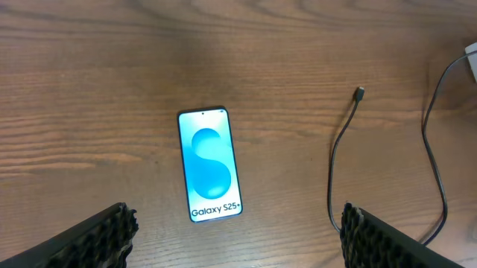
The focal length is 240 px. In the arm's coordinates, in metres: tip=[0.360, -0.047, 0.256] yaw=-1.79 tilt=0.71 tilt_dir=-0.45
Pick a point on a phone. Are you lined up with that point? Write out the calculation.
Phone: at (212, 186)
Going straight down, the gripper lands at: (204, 199)
Offset right in the image ~ 0.011 m
Offset up in the image ~ 0.018 m
Image right, in the arm's axes = (cos(yaw), sin(yaw)) = (cos(-1.79), sin(-1.79)) = (-0.217, -0.976)
Image up, in the arm's axes = (-sin(yaw), cos(yaw)) = (0.976, -0.217)
Move = offset right * image right + offset up * image up = 0.011 * (-0.217, -0.976) + 0.018 * (0.976, -0.217) = (0.015, -0.015) m
Goal = tip + move = (0.360, -0.047) + (0.015, -0.015) = (0.375, -0.062) m
Length of the move = sqrt(0.015**2 + (-0.015)**2) = 0.021 m
Lined up (within 0.02 m)? 0.021 >= 0.02, so no
